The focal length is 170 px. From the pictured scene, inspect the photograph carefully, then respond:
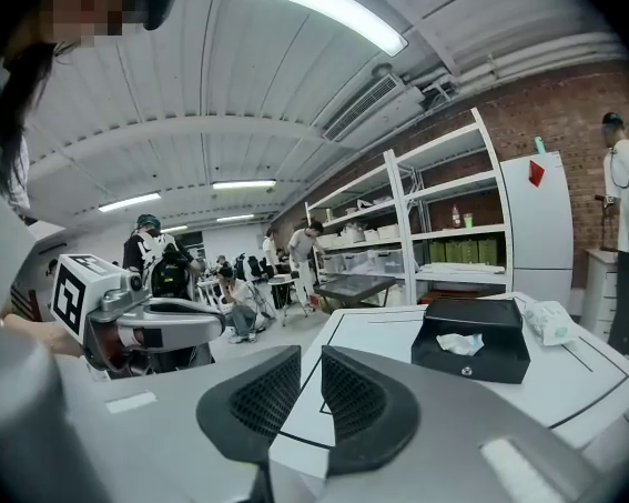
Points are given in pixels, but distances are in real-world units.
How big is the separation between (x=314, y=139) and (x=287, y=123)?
18.98 inches

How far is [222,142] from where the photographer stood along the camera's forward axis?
2205 millimetres

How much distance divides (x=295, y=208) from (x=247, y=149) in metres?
2.819

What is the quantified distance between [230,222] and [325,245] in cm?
395.2

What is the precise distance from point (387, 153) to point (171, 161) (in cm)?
328.7

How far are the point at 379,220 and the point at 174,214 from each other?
18.782 feet

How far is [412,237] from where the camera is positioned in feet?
5.612

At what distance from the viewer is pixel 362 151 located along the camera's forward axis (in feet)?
8.637

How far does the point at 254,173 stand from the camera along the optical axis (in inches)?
138.33

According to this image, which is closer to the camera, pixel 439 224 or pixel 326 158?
pixel 439 224

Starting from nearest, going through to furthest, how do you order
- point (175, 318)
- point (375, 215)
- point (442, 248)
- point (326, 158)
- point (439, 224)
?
point (175, 318) < point (442, 248) < point (439, 224) < point (375, 215) < point (326, 158)

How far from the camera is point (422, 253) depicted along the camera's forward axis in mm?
2071

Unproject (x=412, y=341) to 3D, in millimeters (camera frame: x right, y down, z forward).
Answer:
(275, 247, 394)

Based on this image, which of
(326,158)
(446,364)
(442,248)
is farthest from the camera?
(326,158)

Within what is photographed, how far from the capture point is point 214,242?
517.4 centimetres

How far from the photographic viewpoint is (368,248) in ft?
8.397

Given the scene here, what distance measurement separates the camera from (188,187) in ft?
10.252

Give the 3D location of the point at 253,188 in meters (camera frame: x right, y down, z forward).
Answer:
(-1.616, -1.702, 4.209)

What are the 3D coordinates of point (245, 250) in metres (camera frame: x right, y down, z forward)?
(-2.370, -0.053, 5.537)

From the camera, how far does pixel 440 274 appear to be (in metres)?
1.452

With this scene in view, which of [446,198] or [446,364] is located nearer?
[446,364]

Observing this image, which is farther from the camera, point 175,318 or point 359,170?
point 359,170

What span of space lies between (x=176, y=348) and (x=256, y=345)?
7.384 ft
